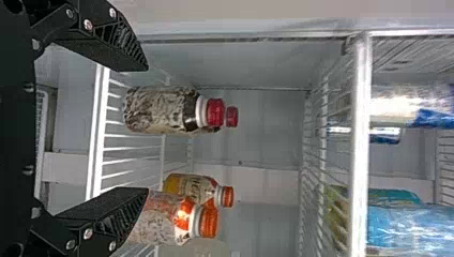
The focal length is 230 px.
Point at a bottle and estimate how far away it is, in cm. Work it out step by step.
Location: (197, 186)
Edges: (167, 178), (232, 200)
Apparent span = √((232 - 167)² + (200 - 178)²) = 69 px
Real span ≈ 12.7 cm
Depth = focal length × real span / apparent span = 230 × 12.7 / 69 = 42.3 cm
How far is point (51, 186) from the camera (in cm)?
65.1
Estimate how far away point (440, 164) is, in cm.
48.6
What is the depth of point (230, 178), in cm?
57.1
